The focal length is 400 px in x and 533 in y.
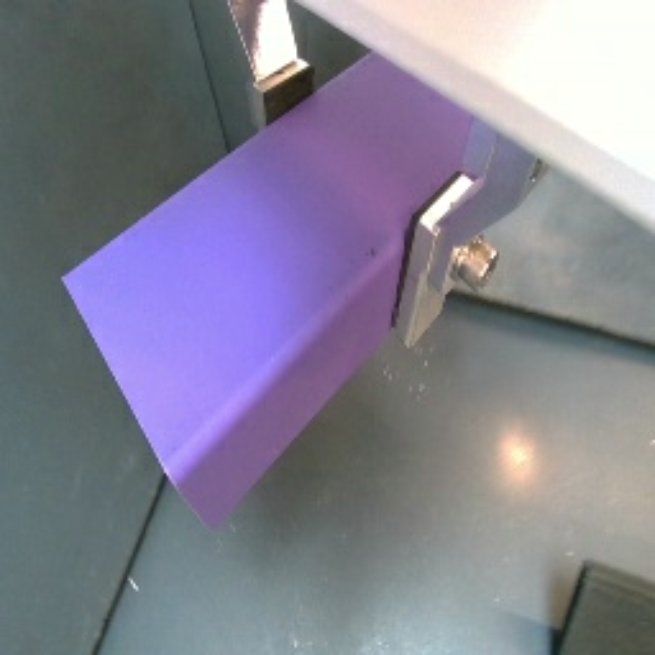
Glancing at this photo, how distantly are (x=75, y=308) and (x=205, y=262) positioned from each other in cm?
11.3

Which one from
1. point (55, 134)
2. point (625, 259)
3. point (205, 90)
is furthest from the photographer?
point (205, 90)

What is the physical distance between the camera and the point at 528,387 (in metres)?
0.245

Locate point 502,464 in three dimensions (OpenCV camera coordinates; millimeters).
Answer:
(103, 57, 226)

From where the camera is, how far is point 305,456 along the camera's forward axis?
0.753ft

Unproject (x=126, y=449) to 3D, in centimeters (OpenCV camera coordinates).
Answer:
(-10.0, 4.6, 20.6)

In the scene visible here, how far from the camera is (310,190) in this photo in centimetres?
13.5

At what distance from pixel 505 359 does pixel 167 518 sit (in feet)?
0.700

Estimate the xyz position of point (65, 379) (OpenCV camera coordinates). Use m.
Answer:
(-0.122, 0.018, 0.190)

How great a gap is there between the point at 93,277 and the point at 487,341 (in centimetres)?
22.6

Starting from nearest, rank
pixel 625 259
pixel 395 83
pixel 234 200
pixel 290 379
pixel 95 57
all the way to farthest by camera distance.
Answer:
pixel 290 379, pixel 234 200, pixel 395 83, pixel 95 57, pixel 625 259

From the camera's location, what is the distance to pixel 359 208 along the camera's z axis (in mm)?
131

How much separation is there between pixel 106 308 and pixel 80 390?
0.321ft

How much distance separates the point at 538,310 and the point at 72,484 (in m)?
0.273

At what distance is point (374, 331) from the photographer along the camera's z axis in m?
0.142

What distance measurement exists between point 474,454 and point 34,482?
222 mm

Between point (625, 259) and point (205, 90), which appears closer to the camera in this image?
point (625, 259)

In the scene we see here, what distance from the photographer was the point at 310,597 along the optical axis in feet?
0.653

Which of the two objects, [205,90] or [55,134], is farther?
[205,90]

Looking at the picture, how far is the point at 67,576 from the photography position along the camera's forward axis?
18.0 centimetres

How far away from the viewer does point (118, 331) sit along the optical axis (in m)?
0.113

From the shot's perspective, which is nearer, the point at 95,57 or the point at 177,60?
the point at 95,57

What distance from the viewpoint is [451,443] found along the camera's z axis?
0.231m
